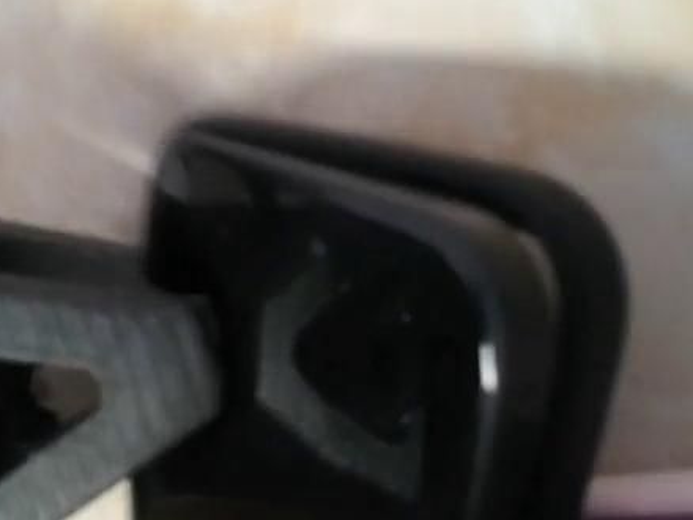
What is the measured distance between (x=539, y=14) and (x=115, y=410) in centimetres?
7.9

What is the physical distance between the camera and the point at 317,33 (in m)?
0.133

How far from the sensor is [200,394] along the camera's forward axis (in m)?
0.104

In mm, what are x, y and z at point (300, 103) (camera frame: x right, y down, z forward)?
(-8, -27, 136)

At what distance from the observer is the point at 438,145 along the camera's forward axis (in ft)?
0.392

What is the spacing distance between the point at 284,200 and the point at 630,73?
4.8 cm

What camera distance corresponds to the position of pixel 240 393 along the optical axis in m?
0.107

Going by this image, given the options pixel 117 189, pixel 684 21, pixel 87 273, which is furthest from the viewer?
pixel 117 189

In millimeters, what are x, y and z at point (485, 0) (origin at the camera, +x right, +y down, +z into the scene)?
(20, -37, 113)

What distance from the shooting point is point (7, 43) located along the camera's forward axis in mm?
197

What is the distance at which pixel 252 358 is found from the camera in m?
0.104

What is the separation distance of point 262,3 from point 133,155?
0.046 meters

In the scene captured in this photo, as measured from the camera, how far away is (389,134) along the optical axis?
0.125 metres

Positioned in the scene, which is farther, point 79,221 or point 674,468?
point 79,221

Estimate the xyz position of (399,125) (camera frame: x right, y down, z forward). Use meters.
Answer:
(0.008, -0.021, 0.123)

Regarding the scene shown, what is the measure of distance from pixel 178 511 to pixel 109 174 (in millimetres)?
80

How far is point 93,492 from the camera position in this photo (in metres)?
0.104

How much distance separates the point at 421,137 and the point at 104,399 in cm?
6.0

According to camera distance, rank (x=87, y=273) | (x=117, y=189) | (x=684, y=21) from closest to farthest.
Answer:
(x=684, y=21) < (x=87, y=273) < (x=117, y=189)

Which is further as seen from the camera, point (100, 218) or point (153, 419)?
point (100, 218)

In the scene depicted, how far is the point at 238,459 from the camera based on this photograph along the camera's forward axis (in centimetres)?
10.9

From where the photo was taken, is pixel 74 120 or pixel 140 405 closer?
pixel 140 405

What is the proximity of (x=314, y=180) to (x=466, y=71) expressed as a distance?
3.9cm
